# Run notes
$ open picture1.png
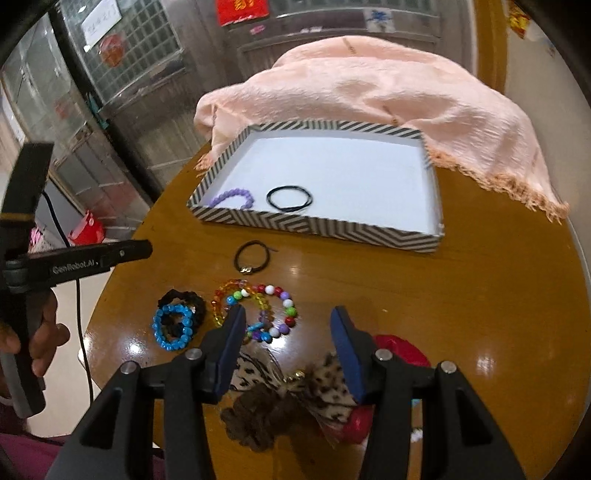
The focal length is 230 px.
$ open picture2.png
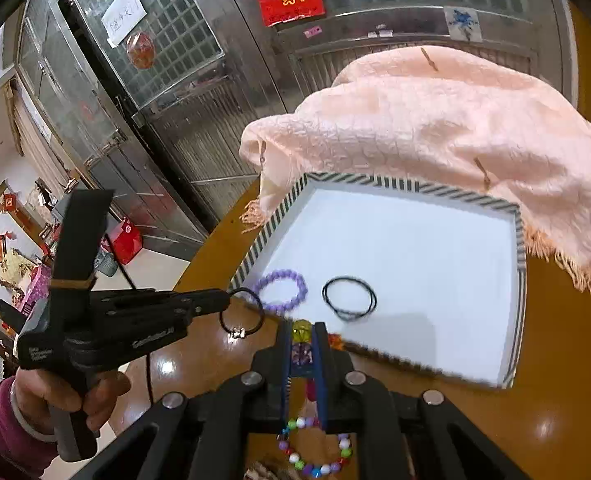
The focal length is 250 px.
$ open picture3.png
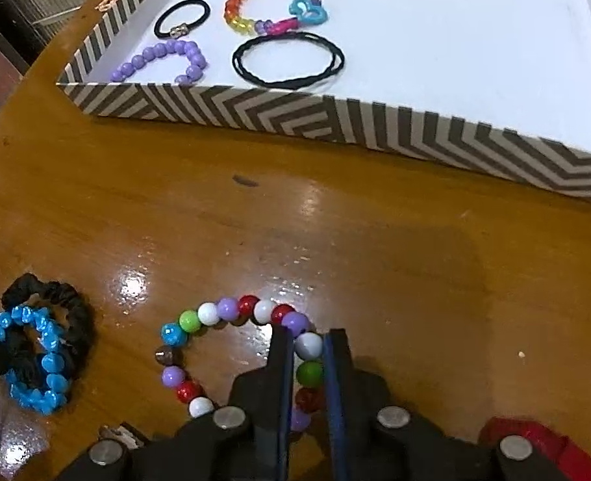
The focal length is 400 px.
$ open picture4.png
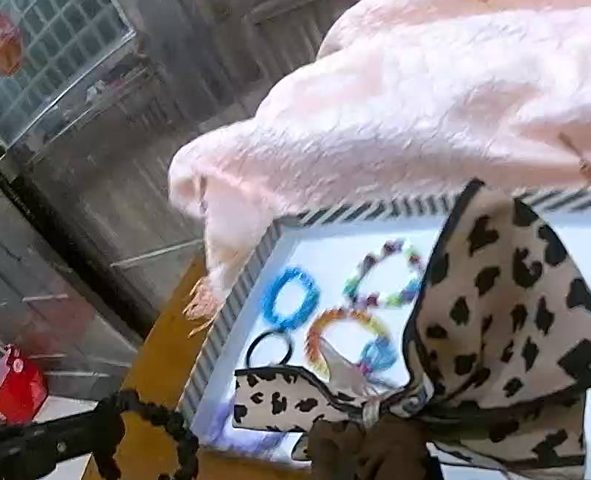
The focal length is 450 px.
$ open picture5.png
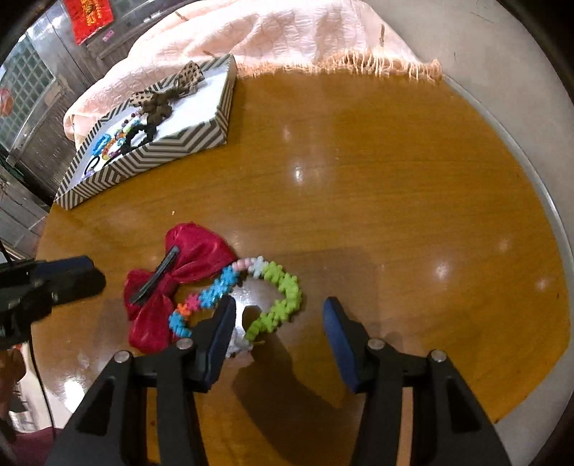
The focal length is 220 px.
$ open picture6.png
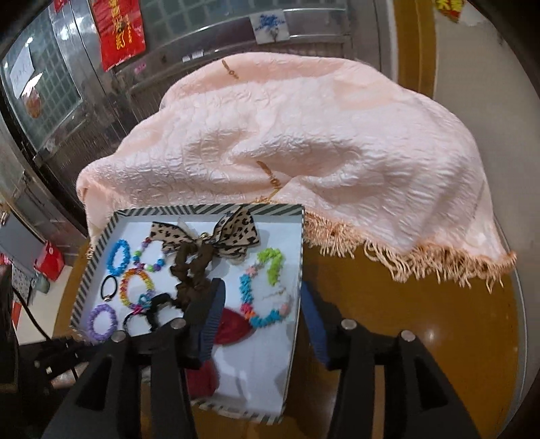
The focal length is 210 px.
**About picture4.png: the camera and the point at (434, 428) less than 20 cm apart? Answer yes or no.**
yes

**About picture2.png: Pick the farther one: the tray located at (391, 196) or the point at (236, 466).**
the tray located at (391, 196)

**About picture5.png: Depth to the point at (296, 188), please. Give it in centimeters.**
16.7 cm

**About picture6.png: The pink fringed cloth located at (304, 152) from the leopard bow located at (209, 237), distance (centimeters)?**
14.9 cm

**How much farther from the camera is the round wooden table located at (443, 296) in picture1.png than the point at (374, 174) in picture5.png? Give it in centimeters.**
3.1 cm

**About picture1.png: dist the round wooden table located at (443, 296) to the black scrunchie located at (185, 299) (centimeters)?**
29.0 cm

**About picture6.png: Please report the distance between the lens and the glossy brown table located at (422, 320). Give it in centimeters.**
16.0 cm

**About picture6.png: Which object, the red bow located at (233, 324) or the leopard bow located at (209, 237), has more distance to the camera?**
the leopard bow

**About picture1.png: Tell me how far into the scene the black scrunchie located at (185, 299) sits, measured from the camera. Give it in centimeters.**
24.8 cm

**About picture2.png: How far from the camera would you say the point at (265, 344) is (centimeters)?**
27.8 cm

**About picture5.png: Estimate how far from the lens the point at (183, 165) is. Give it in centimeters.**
20.9 cm

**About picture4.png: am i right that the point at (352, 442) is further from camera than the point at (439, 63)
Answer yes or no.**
no

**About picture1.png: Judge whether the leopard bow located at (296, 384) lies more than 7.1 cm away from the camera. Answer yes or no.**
yes

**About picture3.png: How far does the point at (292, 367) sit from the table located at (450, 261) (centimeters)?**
8.4 cm

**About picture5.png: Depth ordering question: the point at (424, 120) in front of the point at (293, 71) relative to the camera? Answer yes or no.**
yes

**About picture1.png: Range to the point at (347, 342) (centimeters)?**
8.7 cm

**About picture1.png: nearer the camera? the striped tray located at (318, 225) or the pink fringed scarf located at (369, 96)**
the striped tray

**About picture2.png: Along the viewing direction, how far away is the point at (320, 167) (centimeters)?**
42.7 cm

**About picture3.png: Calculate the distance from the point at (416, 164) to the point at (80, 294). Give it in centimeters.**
17.9 cm

